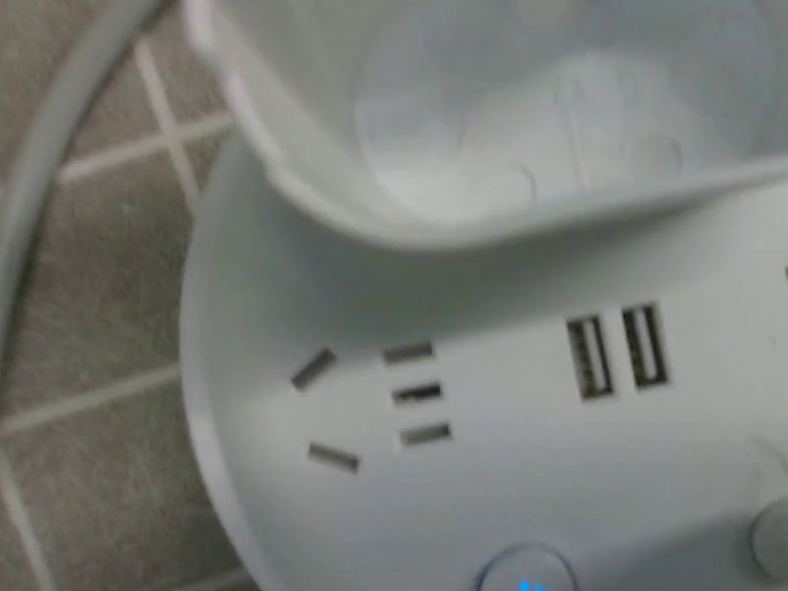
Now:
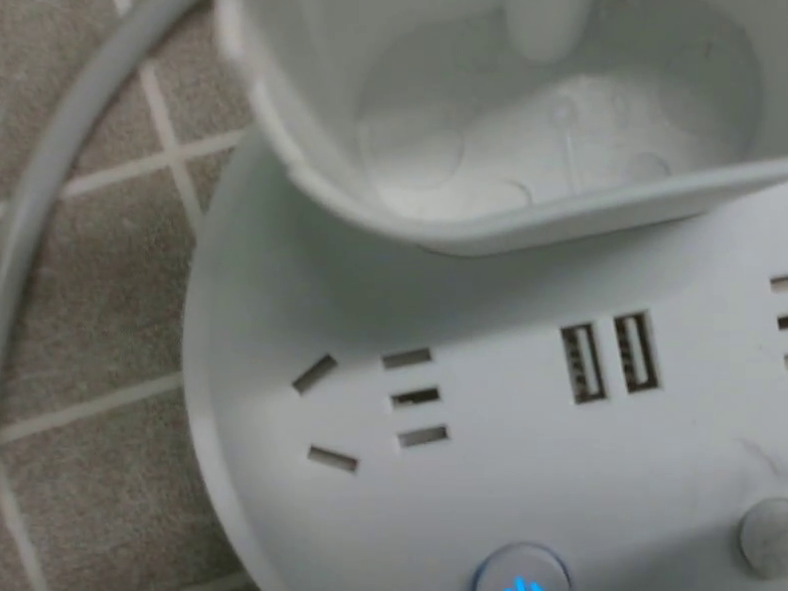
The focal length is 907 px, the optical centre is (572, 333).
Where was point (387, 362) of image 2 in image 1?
[389, 358]
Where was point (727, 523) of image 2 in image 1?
[736, 523]
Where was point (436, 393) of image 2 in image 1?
[439, 389]
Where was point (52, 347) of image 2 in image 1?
[51, 338]
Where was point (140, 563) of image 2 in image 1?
[144, 555]
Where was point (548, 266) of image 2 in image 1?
[553, 257]
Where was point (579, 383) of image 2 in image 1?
[585, 377]
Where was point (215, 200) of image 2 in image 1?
[212, 186]
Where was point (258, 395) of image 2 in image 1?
[256, 391]
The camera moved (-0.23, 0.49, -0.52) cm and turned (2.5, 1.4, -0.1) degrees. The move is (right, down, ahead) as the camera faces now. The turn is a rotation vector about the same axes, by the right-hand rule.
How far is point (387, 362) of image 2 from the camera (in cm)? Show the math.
Same point in image 1: (389, 358)
Lens distortion: small
With the camera's turn undone = (389, 358) rotated by (-2.5, -1.4, 0.1) degrees = (365, 398)
Parallax in y = 398 − 362 = 36 px
Pixels from centre = 398 − 333 = 65 px
Depth = (focal length × move down − pixels from centre × move ahead) / parallax = (907 × 0.49 − 65 × (-0.52)) / 36 = (444.43 − (-33.8)) / 36 = 478.23 / 36 = 13.3 cm
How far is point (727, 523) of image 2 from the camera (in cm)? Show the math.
Same point in image 1: (736, 523)
Lens distortion: small
With the camera's turn undone = (736, 523) rotated by (-2.5, -1.4, 0.1) degrees = (714, 564)
Parallax in y = 564 − 523 = 41 px
Pixels from centre = 564 − 333 = 231 px
Depth = (focal length × move down − pixels from centre × move ahead) / parallax = (907 × 0.49 − 231 × (-0.52)) / 41 = (444.43 − (-120.12)) / 41 = 564.55 / 41 = 13.8 cm
